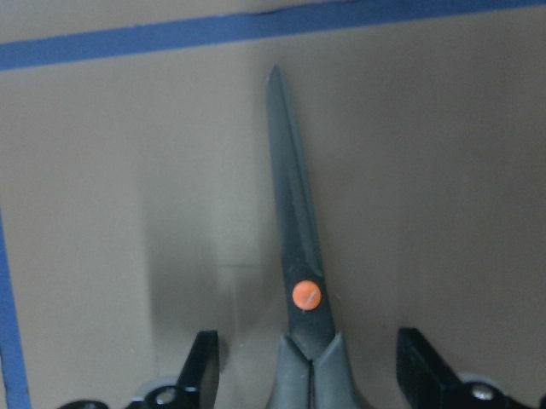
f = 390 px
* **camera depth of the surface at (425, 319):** 0.147 m.
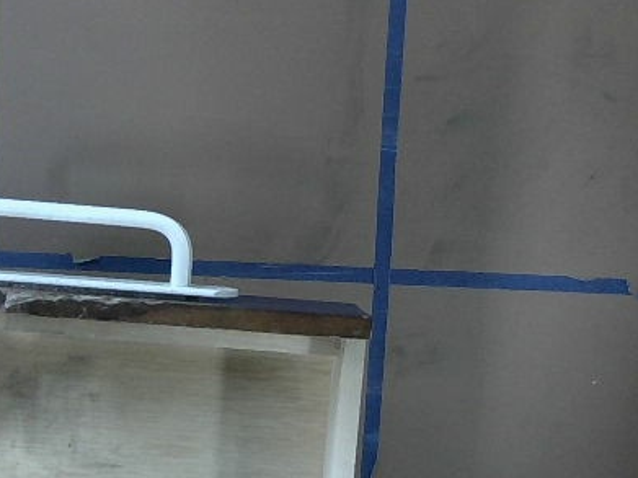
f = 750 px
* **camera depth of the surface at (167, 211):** 0.461 m.
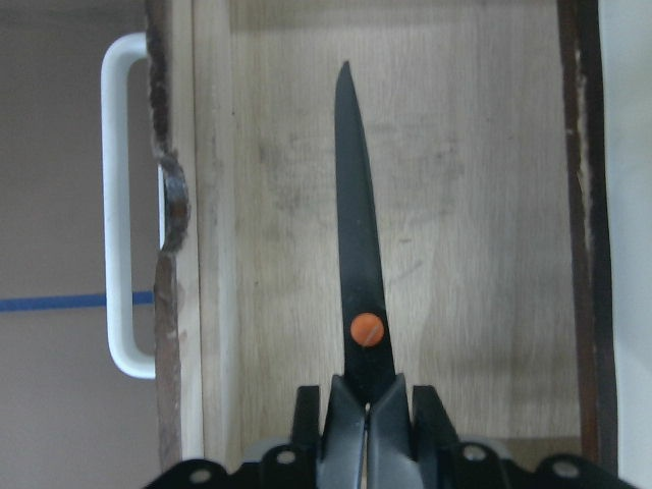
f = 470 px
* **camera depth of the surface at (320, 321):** 0.267 m.
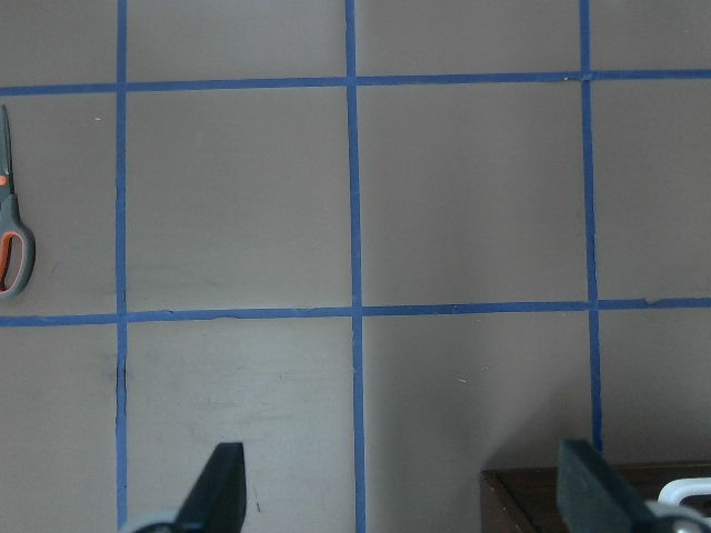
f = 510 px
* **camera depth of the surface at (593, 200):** 0.531 m.
